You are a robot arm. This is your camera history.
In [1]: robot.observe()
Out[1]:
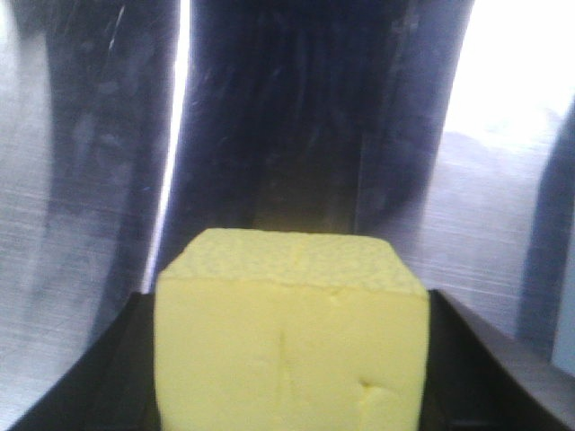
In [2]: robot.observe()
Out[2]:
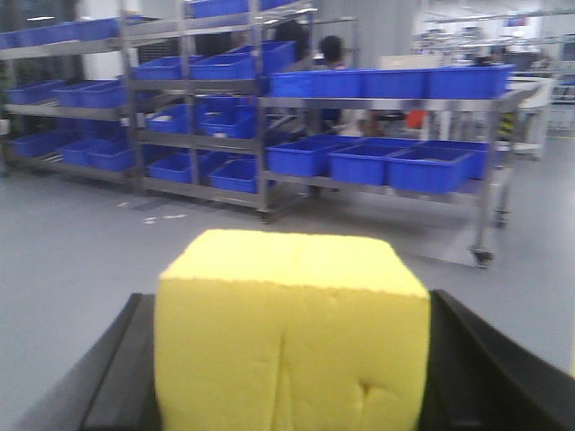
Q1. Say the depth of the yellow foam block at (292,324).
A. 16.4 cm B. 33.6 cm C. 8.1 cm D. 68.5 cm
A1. C

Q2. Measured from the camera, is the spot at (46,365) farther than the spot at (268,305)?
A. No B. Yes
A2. B

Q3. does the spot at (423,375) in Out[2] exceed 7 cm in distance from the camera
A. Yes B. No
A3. A

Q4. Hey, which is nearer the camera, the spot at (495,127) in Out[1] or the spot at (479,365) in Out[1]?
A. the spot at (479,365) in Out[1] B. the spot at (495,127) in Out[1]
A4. A

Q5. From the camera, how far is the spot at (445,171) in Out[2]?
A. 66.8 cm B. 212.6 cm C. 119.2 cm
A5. B

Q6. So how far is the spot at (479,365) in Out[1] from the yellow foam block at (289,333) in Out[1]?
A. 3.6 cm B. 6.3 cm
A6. A

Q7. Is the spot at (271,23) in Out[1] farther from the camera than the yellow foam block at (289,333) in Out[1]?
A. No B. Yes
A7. B

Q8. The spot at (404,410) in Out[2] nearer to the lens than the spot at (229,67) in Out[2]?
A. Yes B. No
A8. A

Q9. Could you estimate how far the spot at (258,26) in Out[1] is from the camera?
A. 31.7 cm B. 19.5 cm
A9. B

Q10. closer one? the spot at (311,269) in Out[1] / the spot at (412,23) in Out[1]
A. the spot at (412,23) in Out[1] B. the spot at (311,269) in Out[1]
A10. B

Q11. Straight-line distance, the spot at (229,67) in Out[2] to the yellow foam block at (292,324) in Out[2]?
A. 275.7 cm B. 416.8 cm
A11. A

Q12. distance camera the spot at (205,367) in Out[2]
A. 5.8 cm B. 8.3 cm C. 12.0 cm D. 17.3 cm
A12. B

